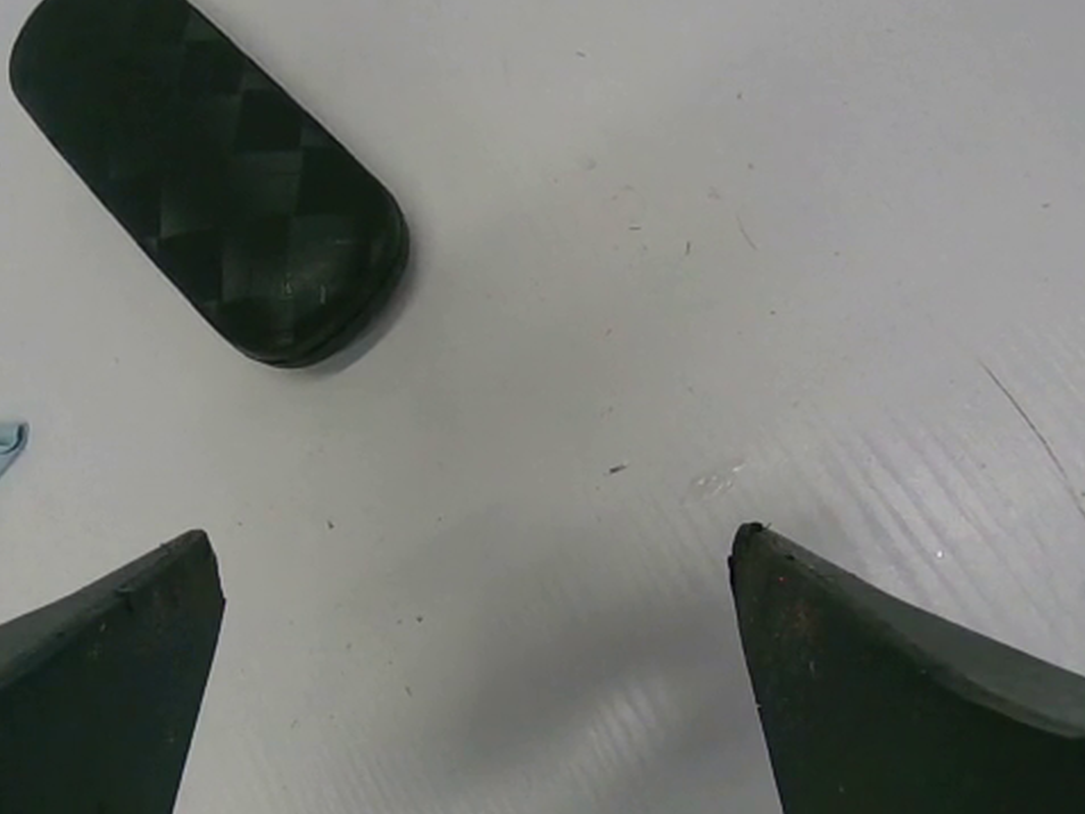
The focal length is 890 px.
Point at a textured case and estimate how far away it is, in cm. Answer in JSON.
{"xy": [212, 160], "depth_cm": 23.6}
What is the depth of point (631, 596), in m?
0.217
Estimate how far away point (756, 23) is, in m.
0.228
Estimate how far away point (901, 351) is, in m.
0.205
